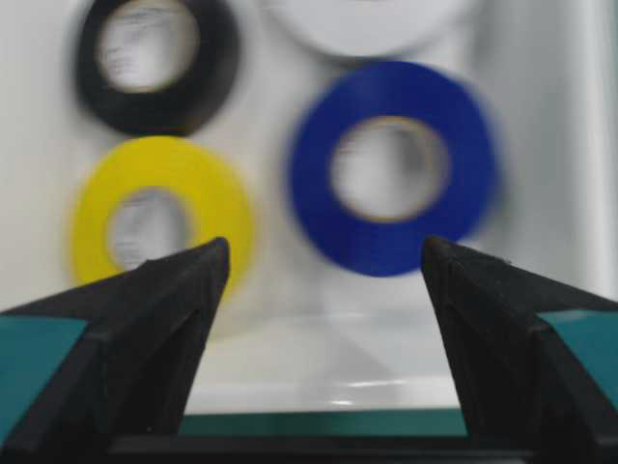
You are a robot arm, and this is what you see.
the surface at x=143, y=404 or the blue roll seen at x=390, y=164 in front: the surface at x=143, y=404
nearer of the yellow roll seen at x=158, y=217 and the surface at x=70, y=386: the surface at x=70, y=386
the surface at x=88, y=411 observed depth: 9.1 cm
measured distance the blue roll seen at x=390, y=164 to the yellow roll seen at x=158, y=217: 9.7 cm
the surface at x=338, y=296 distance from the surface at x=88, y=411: 14.9 cm
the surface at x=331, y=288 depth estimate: 23.3 cm
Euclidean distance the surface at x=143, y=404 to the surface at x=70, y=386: 3.8 cm
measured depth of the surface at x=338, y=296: 23.3 cm
